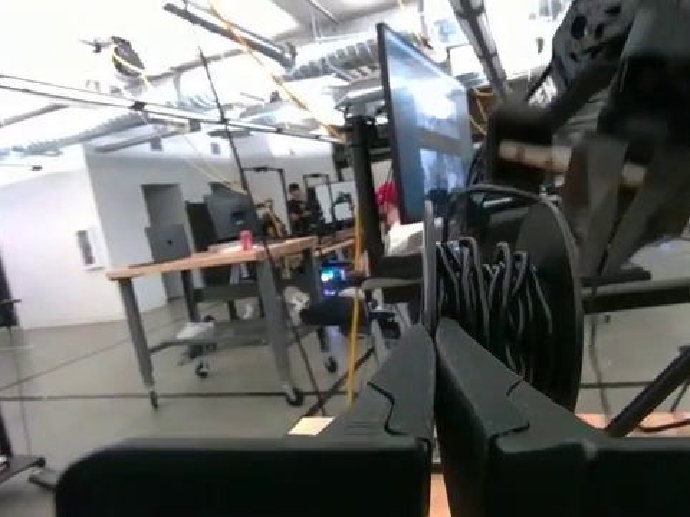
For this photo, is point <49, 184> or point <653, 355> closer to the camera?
Point <653, 355>
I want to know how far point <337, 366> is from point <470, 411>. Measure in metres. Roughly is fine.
3.3 m
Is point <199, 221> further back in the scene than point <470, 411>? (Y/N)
Y
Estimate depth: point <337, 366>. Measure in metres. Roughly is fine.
3.2 m
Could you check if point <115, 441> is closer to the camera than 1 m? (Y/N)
N
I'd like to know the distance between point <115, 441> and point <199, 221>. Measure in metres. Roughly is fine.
1.6 m
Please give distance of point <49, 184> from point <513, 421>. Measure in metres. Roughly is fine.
6.5 m
